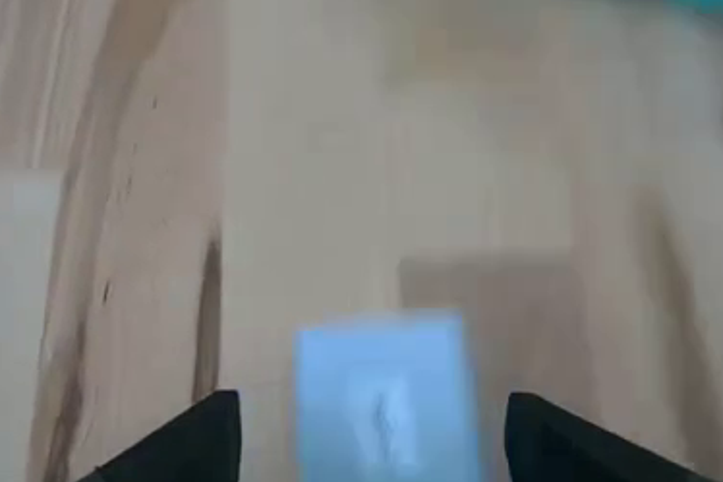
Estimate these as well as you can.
Centering the tool tip on the small white block at pixel <385, 438> calls for a sideways translation of two millimetres to the right.
On the wrist cam picture, the small white block at pixel <385, 438> is away from where the fingers aim, vertically, by eight millimetres down.
The approach depth from the fingertips to the small white block at pixel <385, 438> is about eight millimetres.
